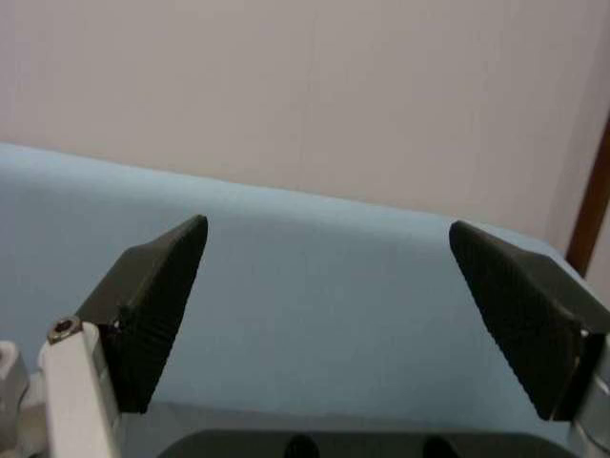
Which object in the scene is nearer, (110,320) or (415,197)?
(110,320)

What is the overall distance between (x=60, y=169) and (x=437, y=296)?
789 millimetres

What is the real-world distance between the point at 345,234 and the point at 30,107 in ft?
2.276

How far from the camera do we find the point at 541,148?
0.721m

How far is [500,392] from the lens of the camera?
710 mm

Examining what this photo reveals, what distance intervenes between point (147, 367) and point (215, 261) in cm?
54.0

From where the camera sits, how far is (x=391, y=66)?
0.662m

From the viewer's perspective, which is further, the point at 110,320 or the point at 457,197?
the point at 457,197

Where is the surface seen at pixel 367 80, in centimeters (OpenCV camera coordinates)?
(14.3, -25.0, 67.3)

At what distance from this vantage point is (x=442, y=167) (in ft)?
2.353

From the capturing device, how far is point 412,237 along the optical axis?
24.54 inches

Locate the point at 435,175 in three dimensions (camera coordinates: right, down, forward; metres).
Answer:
(0.312, -0.102, 0.721)

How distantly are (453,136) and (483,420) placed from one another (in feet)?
1.658

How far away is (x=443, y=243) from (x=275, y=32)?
47.6 cm

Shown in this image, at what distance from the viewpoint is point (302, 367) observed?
2.167 feet

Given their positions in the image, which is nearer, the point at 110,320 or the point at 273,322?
the point at 110,320

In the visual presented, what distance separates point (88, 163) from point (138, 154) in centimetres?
9.7

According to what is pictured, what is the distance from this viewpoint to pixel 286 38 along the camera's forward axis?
25.59 inches

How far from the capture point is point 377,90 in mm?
678

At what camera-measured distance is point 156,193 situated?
61.0 centimetres

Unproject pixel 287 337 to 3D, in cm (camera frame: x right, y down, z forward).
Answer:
(-3.0, 16.2, 64.7)
